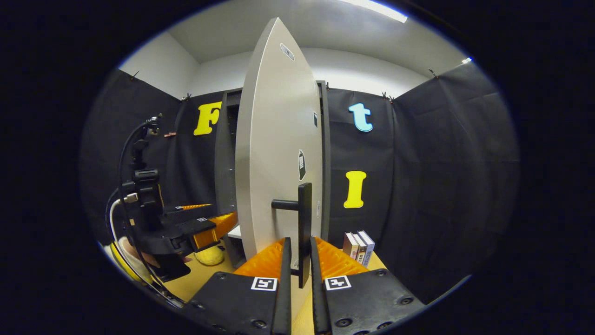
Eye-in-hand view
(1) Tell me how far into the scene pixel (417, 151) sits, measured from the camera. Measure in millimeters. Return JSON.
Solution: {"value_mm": 687}
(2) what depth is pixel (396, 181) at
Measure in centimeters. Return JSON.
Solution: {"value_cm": 86.1}
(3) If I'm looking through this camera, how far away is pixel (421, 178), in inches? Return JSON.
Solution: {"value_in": 25.6}
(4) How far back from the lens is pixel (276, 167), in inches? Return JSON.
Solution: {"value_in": 5.9}
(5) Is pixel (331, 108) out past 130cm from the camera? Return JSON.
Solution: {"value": false}
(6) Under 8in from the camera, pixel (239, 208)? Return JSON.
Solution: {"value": true}
